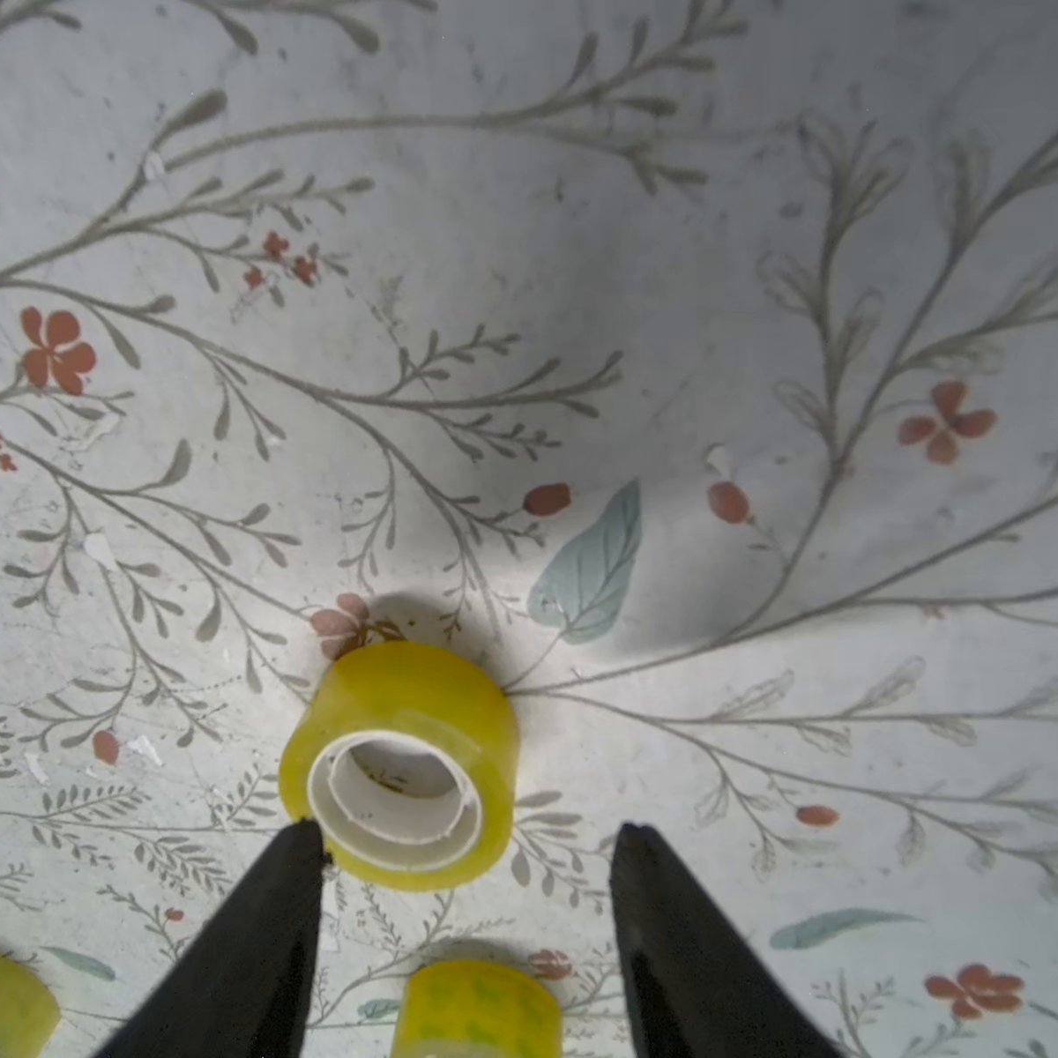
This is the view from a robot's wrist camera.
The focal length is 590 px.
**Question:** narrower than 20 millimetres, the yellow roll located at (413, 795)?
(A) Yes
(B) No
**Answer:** B

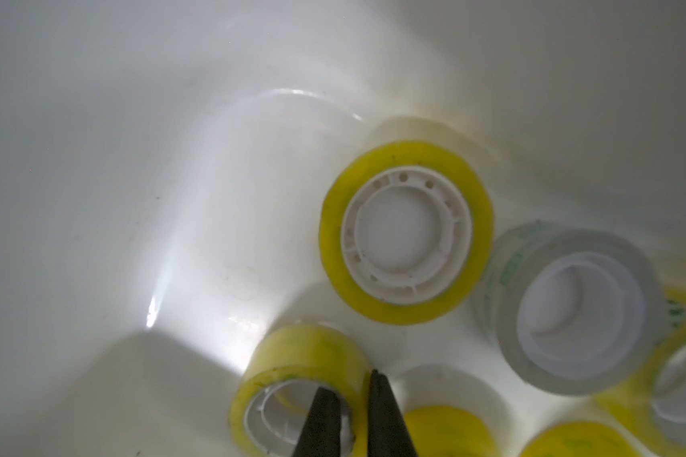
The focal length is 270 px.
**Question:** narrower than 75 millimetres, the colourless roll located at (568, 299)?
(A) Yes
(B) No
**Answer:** A

